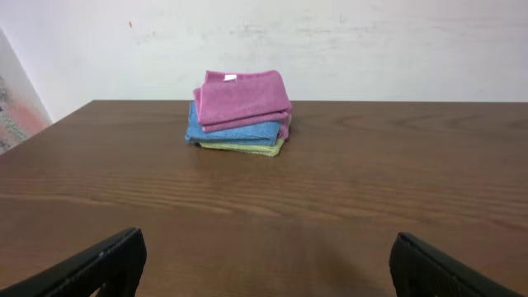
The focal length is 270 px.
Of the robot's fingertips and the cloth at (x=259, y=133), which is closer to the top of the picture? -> the cloth at (x=259, y=133)
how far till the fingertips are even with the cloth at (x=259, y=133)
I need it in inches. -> 12.1
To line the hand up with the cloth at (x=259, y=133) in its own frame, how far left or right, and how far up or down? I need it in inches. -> 0.4 left / 3.4 down
